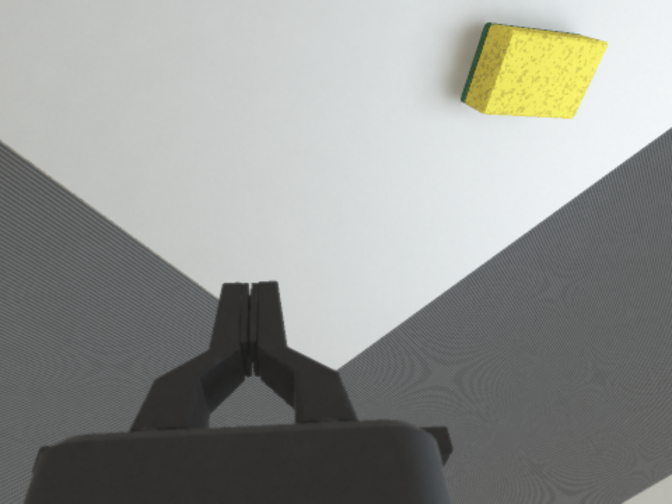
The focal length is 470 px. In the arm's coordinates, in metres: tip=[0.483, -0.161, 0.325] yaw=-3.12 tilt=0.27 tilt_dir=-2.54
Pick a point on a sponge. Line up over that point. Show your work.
Sponge: pixel (531, 72)
Where the gripper would land: (186, 81)
Gap right in the image ≈ 0.246 m
Gap up in the image ≈ -0.009 m
Image right, in the arm's axes = (cos(yaw), sin(yaw)) = (cos(-3.12), sin(-3.12)) = (-1.000, -0.022)
Image up, in the arm's axes = (-sin(yaw), cos(yaw)) = (0.022, -1.000)
Move = gap right × image right + gap up × image up = 0.246 × (-1.000, -0.022) + (-0.009) × (0.022, -1.000) = (-0.246, 0.004) m
Target = tip + move = (0.483, -0.161) + (-0.246, 0.004) = (0.237, -0.157) m
Length of the move = √((-0.246)² + 0.004²) = 0.246 m
Already lined up (within 0.02 m)? 0.246 ≥ 0.02, so no
